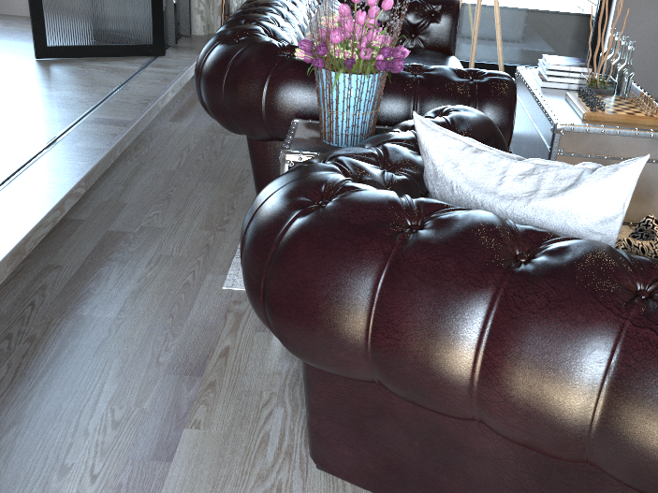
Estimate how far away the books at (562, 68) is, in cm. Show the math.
Opposite edges: (538, 66), (587, 68)
Actual size ≈ 26.8 cm
Apparent size = √((587 - 538)² + (68 - 66)²) = 49 px
Focal length ≈ 830 px
Distance from the camera = focal length × actual size / apparent size = 830 × 26.8 / 49 = 454.0 cm
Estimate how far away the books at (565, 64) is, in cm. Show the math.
Opposite edges: (538, 62), (586, 64)
Actual size ≈ 26.1 cm
Apparent size = √((586 - 538)² + (64 - 62)²) = 48 px
Distance from the camera = focal length × actual size / apparent size = 830 × 26.1 / 48 = 451.3 cm
